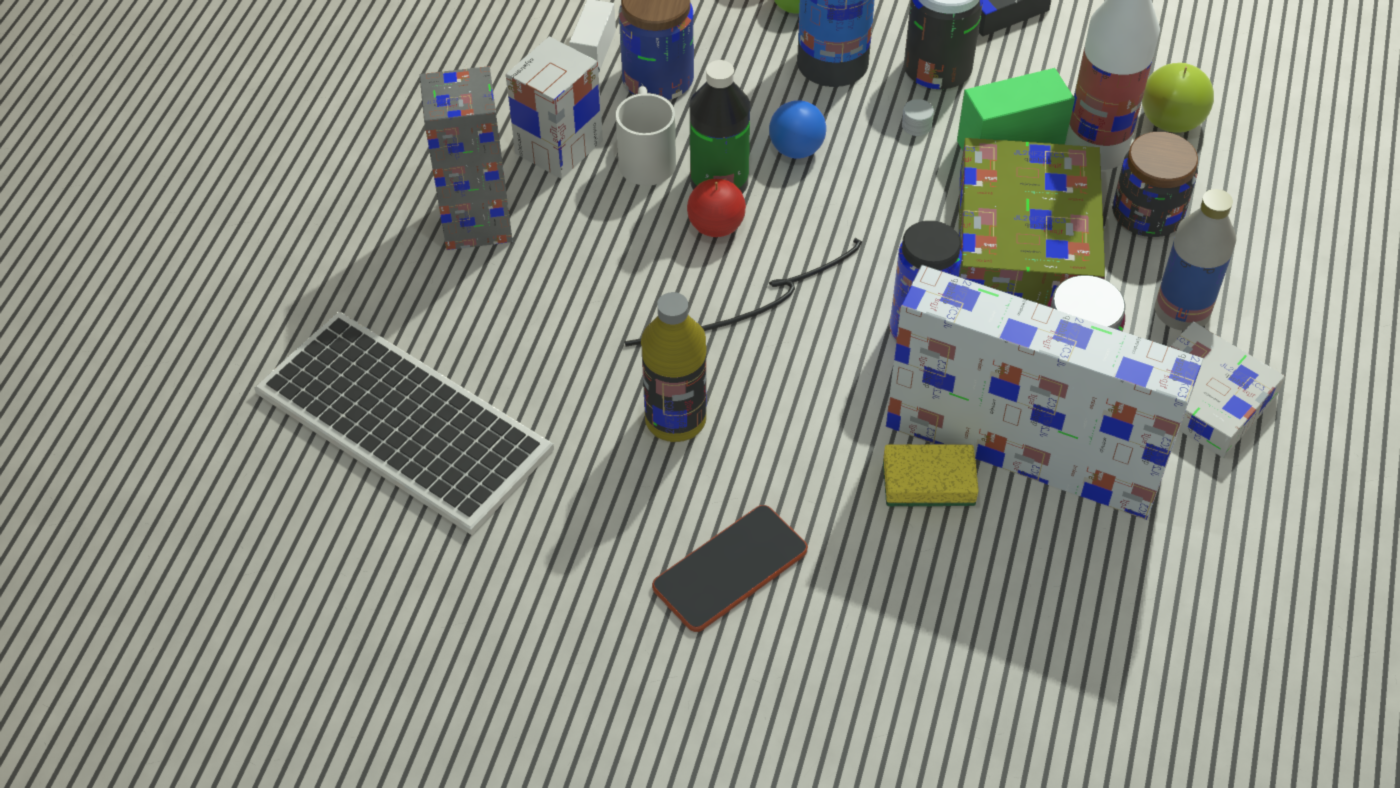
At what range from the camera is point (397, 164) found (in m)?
2.14

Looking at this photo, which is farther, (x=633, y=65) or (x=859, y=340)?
(x=633, y=65)

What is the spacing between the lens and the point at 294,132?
7.124 ft

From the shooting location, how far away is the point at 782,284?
2.02 metres

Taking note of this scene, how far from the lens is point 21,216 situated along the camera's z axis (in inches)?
82.37

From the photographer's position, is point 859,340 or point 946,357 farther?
point 859,340

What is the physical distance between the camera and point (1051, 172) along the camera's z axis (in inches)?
80.57

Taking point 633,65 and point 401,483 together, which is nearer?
point 401,483

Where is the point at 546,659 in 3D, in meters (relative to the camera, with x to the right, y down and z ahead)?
(-0.146, 0.253, 1.743)

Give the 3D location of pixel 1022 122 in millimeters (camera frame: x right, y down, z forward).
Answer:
(368, -310, 2085)

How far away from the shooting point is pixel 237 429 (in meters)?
1.91

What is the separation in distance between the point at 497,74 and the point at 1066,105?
683mm

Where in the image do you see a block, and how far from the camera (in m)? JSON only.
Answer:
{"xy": [1018, 110], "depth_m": 2.068}

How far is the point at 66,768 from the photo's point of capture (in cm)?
167.8

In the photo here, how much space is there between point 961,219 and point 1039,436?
13.04 inches

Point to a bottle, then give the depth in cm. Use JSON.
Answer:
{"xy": [719, 129], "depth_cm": 200.7}

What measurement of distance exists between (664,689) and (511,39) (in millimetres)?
923

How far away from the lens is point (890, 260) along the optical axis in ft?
6.71

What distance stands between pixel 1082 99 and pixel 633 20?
520mm
